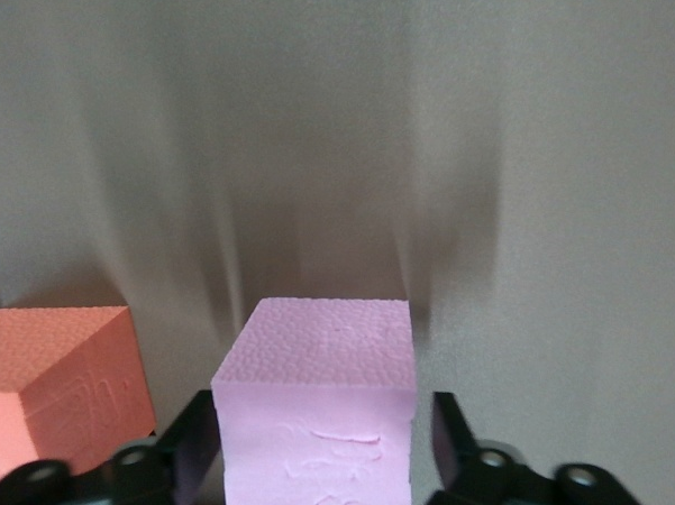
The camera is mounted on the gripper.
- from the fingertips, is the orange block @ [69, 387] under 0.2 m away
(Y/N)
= Y
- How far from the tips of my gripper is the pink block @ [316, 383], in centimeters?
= 5.2
